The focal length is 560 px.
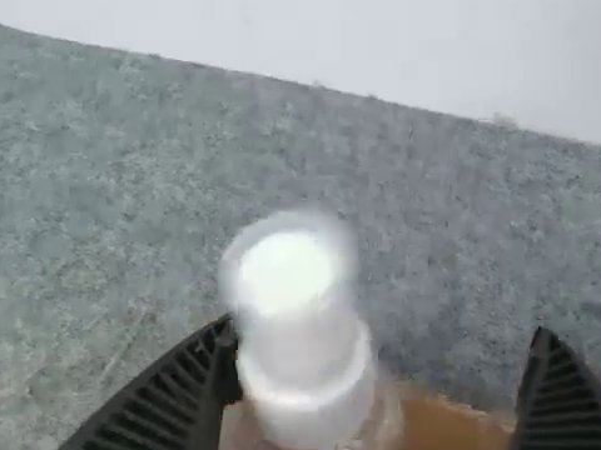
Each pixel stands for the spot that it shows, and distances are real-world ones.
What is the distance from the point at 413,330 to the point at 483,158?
0.14 meters

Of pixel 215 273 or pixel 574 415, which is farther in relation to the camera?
pixel 215 273

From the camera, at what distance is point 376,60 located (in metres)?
0.41

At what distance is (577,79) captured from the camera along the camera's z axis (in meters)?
0.37

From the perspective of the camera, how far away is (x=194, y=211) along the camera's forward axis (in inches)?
13.33

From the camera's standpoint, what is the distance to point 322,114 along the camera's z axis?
40.0 cm

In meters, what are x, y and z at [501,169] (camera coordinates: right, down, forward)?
(0.133, -0.037, 0.372)

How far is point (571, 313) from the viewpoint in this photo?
31.0 cm

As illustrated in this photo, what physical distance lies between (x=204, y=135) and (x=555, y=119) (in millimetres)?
247

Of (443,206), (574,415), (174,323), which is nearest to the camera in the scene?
(574,415)

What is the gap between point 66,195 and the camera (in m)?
0.34

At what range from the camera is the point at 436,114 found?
0.40 metres

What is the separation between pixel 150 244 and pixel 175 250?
0.050 ft

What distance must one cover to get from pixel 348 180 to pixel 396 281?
7.9cm

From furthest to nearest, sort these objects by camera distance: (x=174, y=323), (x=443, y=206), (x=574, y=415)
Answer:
(x=443, y=206) > (x=174, y=323) > (x=574, y=415)

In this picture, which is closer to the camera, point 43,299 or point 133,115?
point 43,299

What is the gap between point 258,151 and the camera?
37.4cm

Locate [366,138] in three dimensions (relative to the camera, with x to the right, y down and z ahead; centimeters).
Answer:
(4.5, -6.0, 38.8)

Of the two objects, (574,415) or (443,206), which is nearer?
(574,415)

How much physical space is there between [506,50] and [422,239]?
0.14 m

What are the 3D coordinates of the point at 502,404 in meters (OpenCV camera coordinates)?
(0.101, 0.090, 0.282)

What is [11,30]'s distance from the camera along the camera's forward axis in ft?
1.43

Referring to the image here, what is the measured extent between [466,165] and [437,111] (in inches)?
2.06
